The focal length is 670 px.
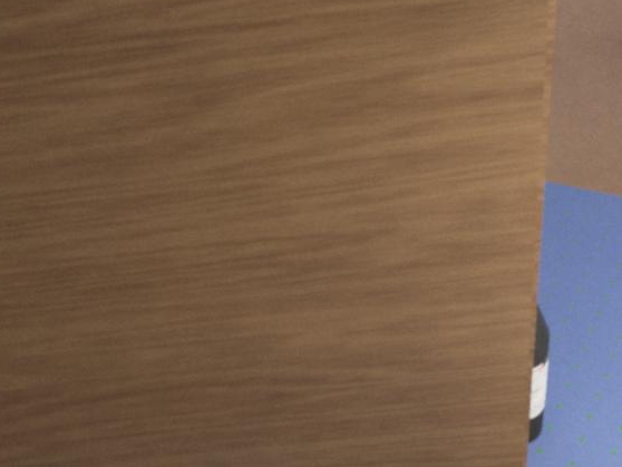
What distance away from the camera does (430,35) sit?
0.320 metres

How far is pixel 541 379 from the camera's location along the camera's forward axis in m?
0.666

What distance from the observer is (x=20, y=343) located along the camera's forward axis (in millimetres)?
440

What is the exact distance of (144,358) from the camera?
1.473 feet

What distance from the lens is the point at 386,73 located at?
1.087 ft

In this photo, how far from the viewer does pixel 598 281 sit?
89.5 centimetres

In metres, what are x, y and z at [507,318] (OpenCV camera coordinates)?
(0.126, 0.054, 0.432)

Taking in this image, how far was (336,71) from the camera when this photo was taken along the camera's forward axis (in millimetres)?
331

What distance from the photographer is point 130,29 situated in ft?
1.039

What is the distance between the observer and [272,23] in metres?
0.316

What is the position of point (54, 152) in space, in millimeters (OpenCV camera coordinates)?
(-137, -44, 356)

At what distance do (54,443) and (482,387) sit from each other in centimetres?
31.2

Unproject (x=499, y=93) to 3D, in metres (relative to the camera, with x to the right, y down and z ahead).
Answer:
(0.097, -0.072, 0.339)
